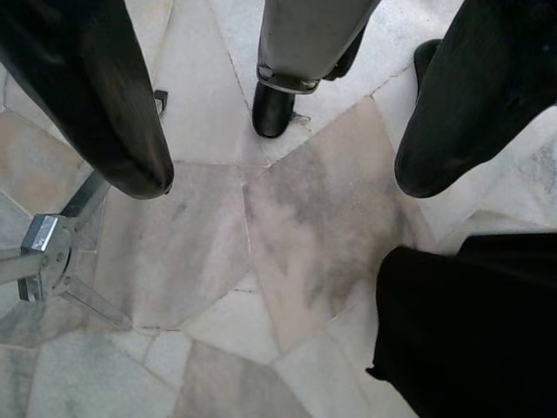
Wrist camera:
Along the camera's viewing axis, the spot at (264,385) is 26.1 inches out.
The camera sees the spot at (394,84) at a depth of 24.8 inches.
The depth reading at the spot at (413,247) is 26.0 inches.
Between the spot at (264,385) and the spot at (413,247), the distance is 15.2 inches.
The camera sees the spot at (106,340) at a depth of 24.9 inches.
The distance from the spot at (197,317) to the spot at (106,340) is 6.6 inches.
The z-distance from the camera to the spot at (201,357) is 25.5 inches.
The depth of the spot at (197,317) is 25.3 inches.
